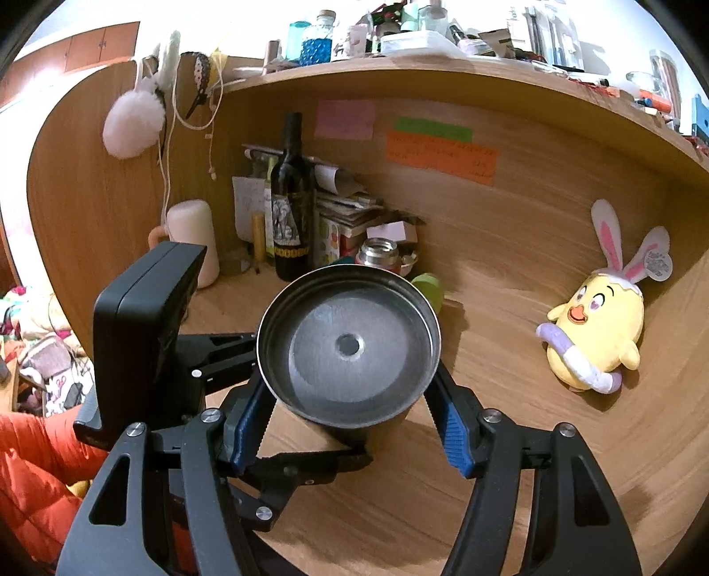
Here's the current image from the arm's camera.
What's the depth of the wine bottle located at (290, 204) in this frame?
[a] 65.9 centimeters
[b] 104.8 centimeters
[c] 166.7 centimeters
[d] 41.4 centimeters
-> [d] 41.4 centimeters
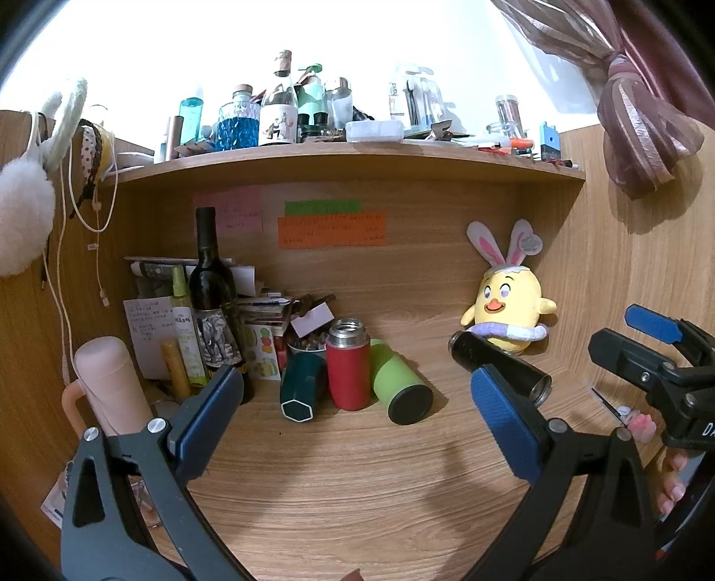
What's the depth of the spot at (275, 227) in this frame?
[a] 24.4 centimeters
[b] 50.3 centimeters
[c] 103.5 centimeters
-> [b] 50.3 centimeters
